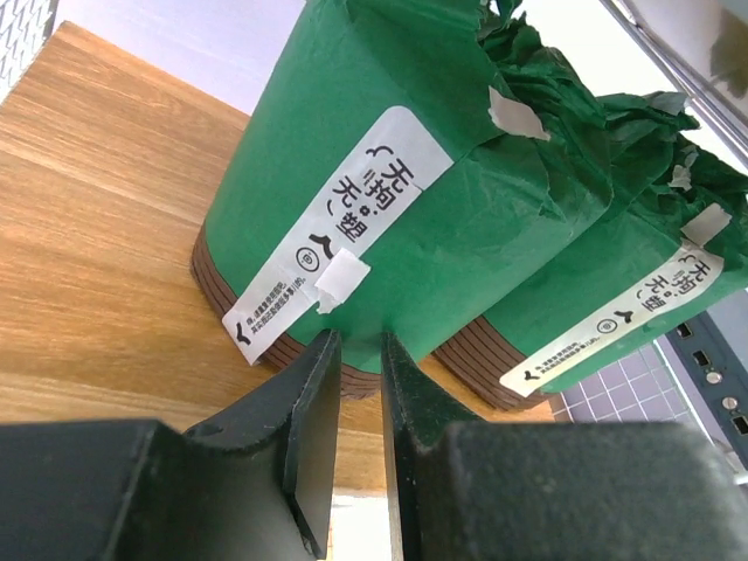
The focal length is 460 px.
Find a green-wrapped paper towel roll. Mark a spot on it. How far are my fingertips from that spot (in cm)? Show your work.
Where the fingertips would meet: at (357, 343), depth ≈ 14.9 cm
Green-wrapped paper towel roll: at (437, 102), depth ≈ 10.7 cm
Ahead = object depth − fingertip depth = 10.7 − 14.9 = -4.2 cm
Right of the fingertips ≈ 2.1 cm
Down from the fingertips ≈ -6.2 cm
Total distance = √(ahead² + right² + down²) = √((-4.2)² + 2.1² + (-6.2)²) = 7.8 cm
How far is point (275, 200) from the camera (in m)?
0.13
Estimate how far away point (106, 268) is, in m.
0.15
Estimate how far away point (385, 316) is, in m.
0.14
